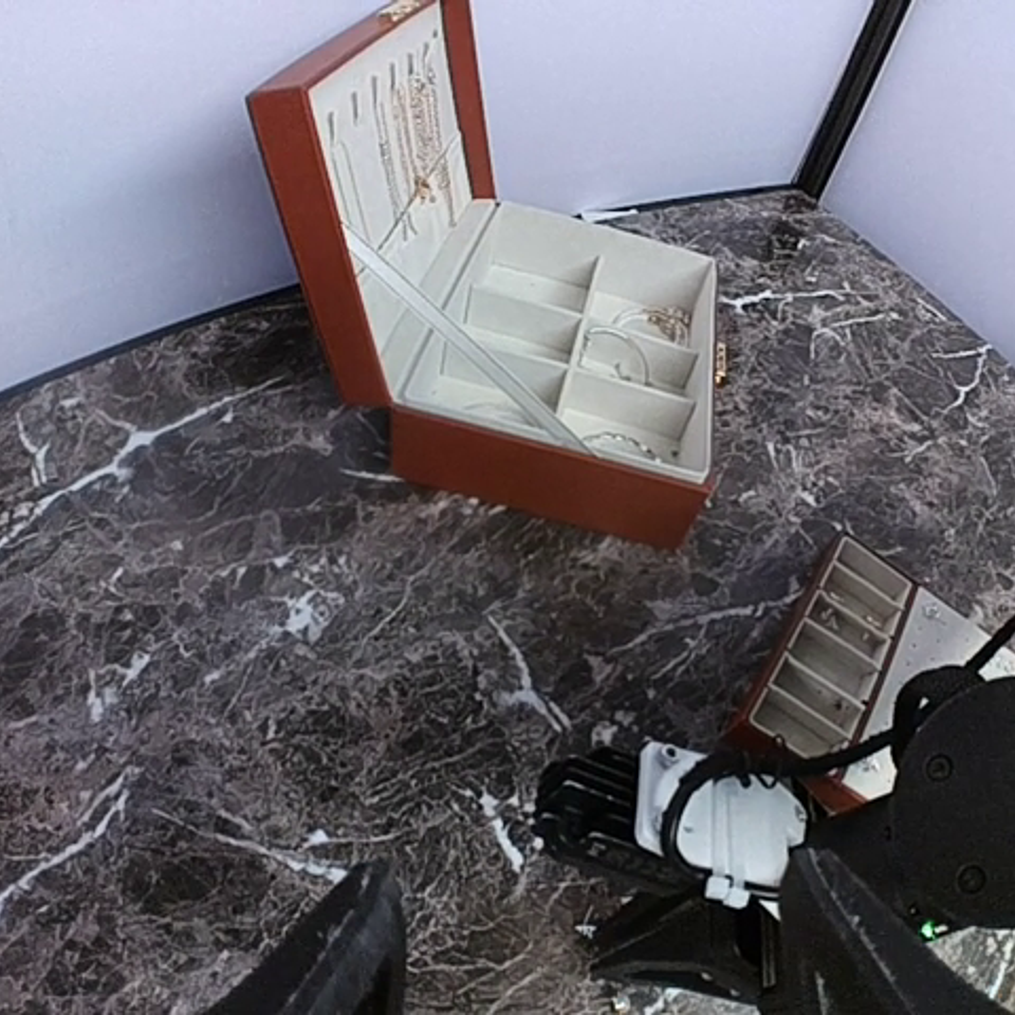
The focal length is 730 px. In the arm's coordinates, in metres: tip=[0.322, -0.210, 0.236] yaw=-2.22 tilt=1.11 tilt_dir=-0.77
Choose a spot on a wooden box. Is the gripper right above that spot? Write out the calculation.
Wooden box: pixel (603, 411)
Spot straight below the gripper: (468, 965)
Error right in the image ≈ 0.060 m
Error up in the image ≈ 0.319 m
Image right, in the arm's axes = (cos(yaw), sin(yaw)) = (cos(-2.22), sin(-2.22)) = (-0.605, -0.797)
Image up, in the arm's axes = (-sin(yaw), cos(yaw)) = (0.797, -0.605)
Move = error right × image right + error up × image up = 0.060 × (-0.605, -0.797) + 0.319 × (0.797, -0.605) = (0.218, -0.241) m
Goal = tip + move = (0.322, -0.210) + (0.218, -0.241) = (0.540, -0.451) m
Length of the move = √(0.218² + (-0.241)²) = 0.325 m
Lined up (within 0.02 m)? 0.325 ≥ 0.02, so no
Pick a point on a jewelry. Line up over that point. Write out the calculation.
Jewelry: pixel (599, 328)
Spot straight below the gripper: (468, 965)
Error right in the image ≈ 0.054 m
Error up in the image ≈ 0.377 m
Image right, in the arm's axes = (cos(yaw), sin(yaw)) = (cos(-2.22), sin(-2.22)) = (-0.605, -0.797)
Image up, in the arm's axes = (-sin(yaw), cos(yaw)) = (0.797, -0.605)
Move = error right × image right + error up × image up = 0.054 × (-0.605, -0.797) + 0.377 × (0.797, -0.605) = (0.268, -0.271) m
Goal = tip + move = (0.322, -0.210) + (0.268, -0.271) = (0.590, -0.481) m
Length of the move = √(0.268² + (-0.271)²) = 0.381 m
Already lined up (within 0.02 m)? 0.381 ≥ 0.02, so no
